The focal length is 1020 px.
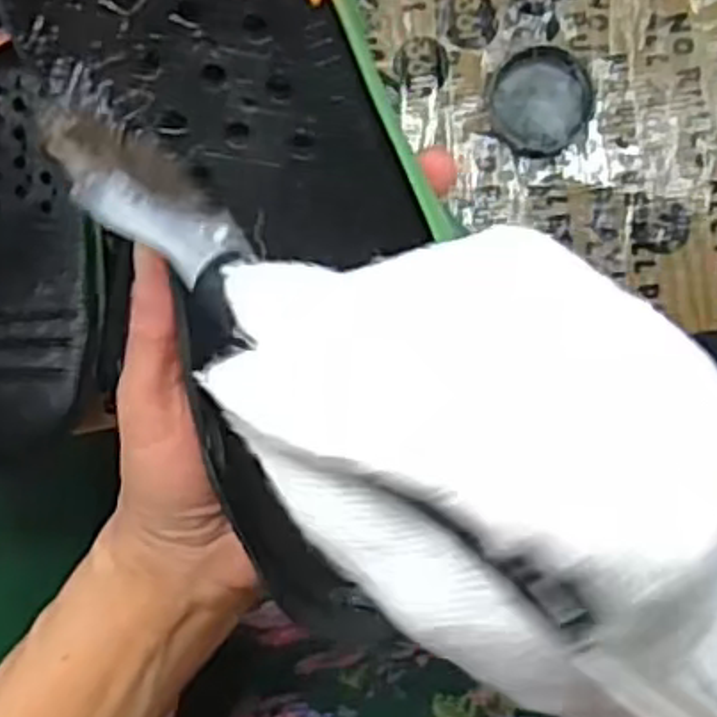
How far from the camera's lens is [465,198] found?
0.606 m

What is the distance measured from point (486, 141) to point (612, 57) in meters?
0.090

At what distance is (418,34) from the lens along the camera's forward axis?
596 millimetres

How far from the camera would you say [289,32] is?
247 millimetres

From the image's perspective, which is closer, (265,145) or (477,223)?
(265,145)

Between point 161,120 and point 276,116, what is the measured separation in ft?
0.097

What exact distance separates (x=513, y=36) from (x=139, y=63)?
39.0 centimetres

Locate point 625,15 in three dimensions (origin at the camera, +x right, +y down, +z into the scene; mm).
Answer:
(158, -204, 591)

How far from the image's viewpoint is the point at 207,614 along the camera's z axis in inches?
13.46

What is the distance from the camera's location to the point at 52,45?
24.2cm

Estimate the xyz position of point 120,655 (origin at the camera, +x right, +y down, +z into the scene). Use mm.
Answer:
(-76, 95, 333)

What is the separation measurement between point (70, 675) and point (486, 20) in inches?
17.04

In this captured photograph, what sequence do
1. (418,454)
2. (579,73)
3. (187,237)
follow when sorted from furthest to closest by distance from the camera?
(579,73) → (187,237) → (418,454)

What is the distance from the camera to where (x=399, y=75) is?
23.58 inches

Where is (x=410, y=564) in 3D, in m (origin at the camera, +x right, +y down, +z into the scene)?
(0.011, 0.043, 0.214)

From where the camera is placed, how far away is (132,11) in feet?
0.809

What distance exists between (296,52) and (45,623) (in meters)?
0.206

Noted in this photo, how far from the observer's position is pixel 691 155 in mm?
599

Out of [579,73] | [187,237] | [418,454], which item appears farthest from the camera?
[579,73]

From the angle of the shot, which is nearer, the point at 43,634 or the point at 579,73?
the point at 43,634

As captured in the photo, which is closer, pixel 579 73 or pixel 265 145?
pixel 265 145

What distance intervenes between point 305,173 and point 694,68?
409mm

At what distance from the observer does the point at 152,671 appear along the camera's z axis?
1.119 ft
